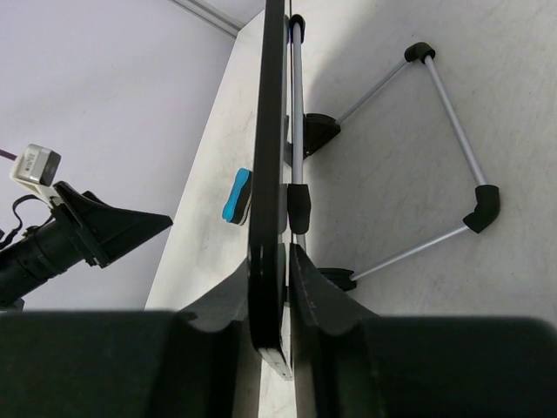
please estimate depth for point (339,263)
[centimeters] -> 25.8 cm.
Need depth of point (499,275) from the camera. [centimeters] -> 16.0 cm.
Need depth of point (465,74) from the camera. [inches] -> 8.2 in.
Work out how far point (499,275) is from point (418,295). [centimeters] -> 4.6 cm.
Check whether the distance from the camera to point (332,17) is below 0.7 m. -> Yes.
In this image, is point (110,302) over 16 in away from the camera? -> Yes.
